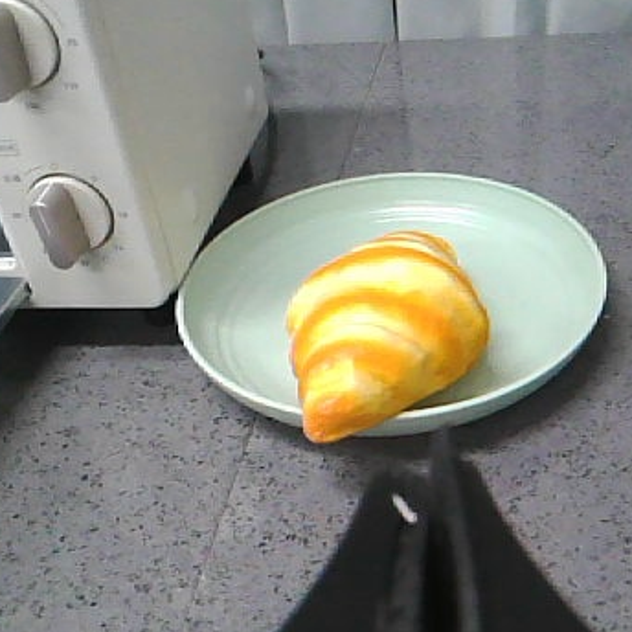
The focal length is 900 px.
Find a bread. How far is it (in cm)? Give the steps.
Location: (386, 324)
Endpoints: (295, 371), (470, 283)
Size in the image = sqrt((470 - 295)**2 + (371 - 283)**2) = 196 px
Physical size ~ 7.8 cm
Distance from the camera = focal length * physical size / size in the image = 900 * 7.8 / 196 = 35.8 cm
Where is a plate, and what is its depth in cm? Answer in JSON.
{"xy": [530, 256], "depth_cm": 45.2}
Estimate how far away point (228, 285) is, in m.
0.443
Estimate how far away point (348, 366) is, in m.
0.324
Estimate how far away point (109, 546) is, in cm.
33.6
